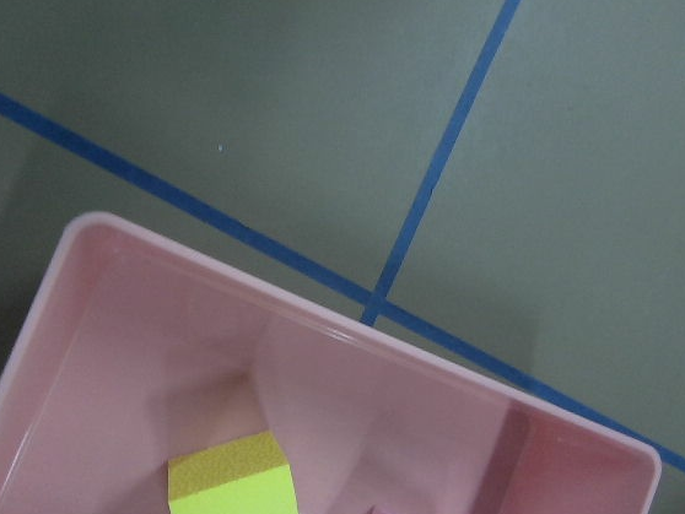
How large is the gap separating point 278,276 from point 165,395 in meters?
0.096

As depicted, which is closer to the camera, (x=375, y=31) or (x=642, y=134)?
(x=375, y=31)

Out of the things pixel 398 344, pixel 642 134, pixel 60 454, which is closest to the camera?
pixel 398 344

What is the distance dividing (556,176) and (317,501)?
274 mm

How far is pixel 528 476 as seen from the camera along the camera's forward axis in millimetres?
387

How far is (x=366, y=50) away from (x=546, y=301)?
212mm

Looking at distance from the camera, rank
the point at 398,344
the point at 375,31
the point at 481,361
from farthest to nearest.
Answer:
the point at 481,361 > the point at 375,31 > the point at 398,344

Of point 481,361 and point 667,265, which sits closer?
point 481,361

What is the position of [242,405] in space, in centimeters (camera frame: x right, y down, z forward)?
(-6.1, 9.0, 34.4)

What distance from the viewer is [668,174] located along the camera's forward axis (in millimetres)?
434

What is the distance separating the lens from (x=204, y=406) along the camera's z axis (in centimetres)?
33.7

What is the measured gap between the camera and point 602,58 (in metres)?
0.414

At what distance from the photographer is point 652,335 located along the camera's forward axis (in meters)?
0.435

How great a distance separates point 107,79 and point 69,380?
0.170 meters

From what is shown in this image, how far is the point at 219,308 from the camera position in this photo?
0.339m

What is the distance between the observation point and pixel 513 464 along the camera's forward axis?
39.9 centimetres

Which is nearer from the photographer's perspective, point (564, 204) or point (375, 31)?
point (375, 31)

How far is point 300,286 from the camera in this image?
0.354 m

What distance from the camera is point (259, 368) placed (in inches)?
13.63

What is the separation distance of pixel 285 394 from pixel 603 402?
0.794ft

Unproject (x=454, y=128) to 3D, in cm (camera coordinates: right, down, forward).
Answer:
(7.5, -8.6, 38.2)

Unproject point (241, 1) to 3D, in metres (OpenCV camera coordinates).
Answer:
(-0.060, -0.151, 0.341)

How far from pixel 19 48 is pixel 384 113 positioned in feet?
0.694
